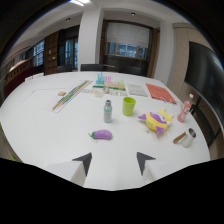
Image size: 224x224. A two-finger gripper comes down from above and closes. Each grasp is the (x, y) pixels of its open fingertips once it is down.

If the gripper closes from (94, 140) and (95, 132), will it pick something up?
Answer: Yes

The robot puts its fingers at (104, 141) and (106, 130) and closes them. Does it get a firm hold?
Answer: Yes

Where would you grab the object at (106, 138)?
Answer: [[105, 143], [109, 129]]

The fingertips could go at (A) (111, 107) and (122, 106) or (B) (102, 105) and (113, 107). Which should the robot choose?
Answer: B

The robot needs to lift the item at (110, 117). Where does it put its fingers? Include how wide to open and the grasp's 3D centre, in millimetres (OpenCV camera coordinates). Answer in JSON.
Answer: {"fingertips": [[102, 107], [113, 106]], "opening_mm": 52, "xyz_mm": [-18, -25, 399]}

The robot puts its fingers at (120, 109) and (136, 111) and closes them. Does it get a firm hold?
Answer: No

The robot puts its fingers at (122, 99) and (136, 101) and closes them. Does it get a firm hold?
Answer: No

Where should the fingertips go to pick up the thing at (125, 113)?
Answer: [[120, 102], [136, 106]]

